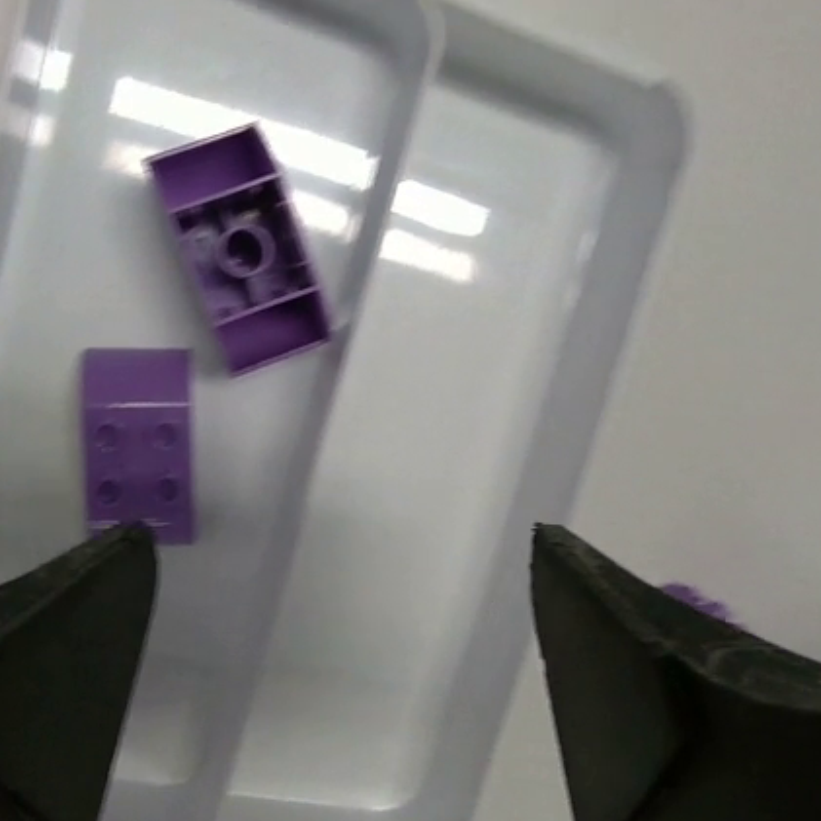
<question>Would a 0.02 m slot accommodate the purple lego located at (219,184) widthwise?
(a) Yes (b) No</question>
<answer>(b)</answer>
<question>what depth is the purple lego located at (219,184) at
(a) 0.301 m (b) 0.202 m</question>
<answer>(b)</answer>
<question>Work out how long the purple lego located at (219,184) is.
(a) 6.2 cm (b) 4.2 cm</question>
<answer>(a)</answer>
